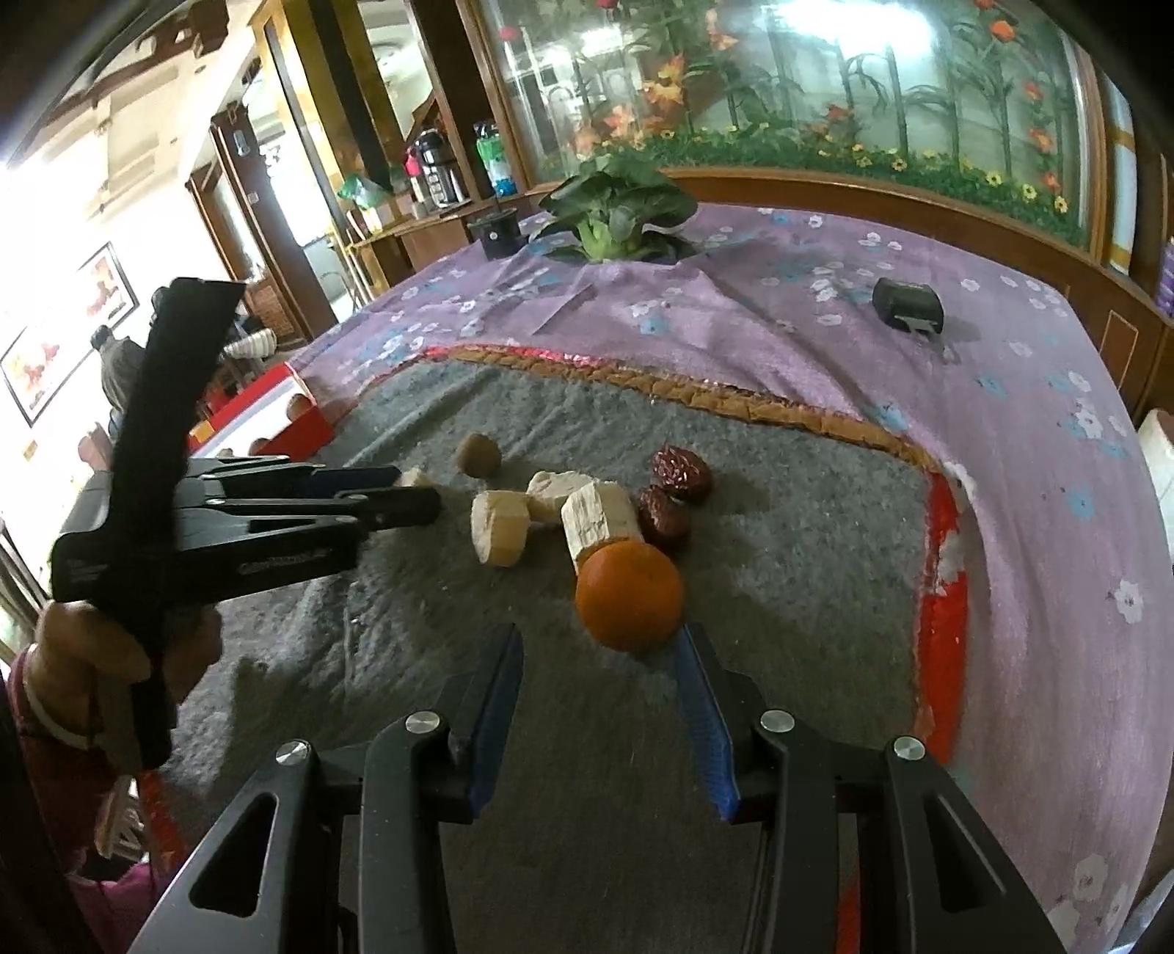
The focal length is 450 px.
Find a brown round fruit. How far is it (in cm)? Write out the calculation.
Location: (629, 591)
Edge pixels: (604, 546), (654, 645)
Size in pixels = sqrt((654 - 604)^2 + (645 - 546)^2) = 111 px
True size ≈ 3.4 cm
Distance from the camera = focal length * true size / size in pixels = 450 * 3.4 / 111 = 13.8 cm
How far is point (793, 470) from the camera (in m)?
0.18
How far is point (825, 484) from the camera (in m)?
0.17
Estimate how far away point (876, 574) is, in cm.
14.0
